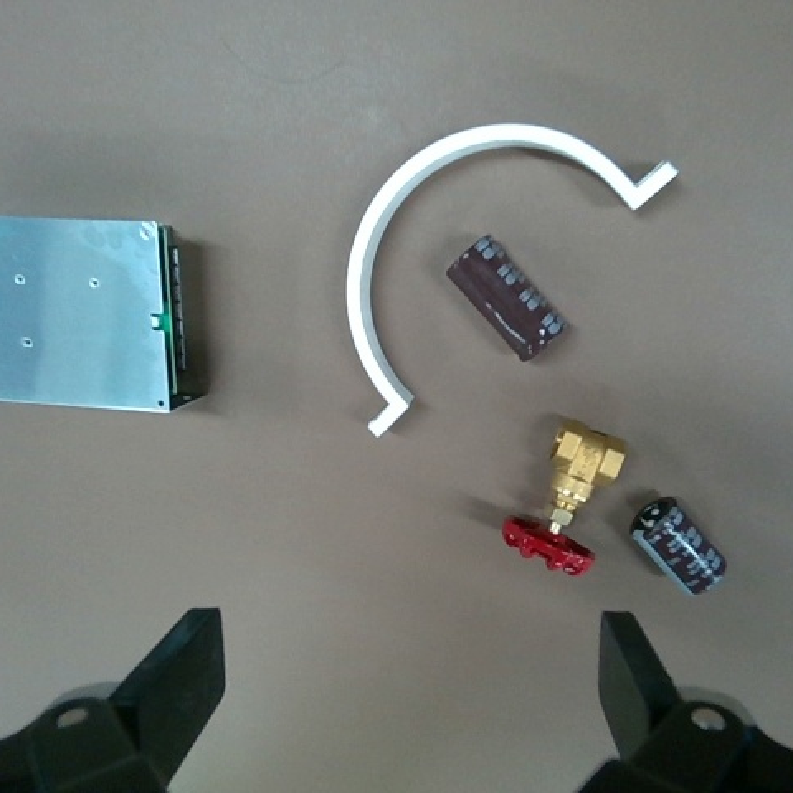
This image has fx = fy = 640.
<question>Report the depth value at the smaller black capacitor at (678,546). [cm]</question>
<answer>34</answer>
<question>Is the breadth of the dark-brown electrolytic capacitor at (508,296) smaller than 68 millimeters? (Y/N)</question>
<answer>Y.</answer>
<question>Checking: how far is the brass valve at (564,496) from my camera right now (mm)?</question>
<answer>335</answer>
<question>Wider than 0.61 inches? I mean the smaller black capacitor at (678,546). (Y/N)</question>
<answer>Y.</answer>
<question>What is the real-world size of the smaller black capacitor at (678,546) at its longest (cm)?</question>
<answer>5</answer>
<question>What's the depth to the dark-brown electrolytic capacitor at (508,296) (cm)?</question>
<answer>32</answer>
